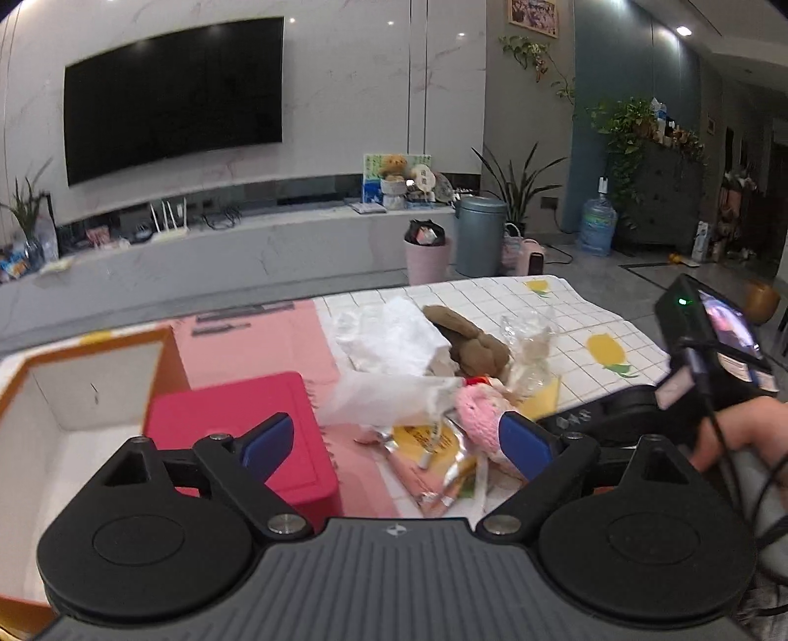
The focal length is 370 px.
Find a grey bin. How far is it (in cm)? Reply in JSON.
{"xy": [480, 217], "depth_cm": 167.8}
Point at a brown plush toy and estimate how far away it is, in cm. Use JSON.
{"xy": [480, 354], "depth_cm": 41.1}
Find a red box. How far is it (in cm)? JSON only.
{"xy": [181, 419], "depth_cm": 21.6}
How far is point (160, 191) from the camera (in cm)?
150.4
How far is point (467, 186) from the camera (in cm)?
206.9
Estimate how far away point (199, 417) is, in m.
0.22
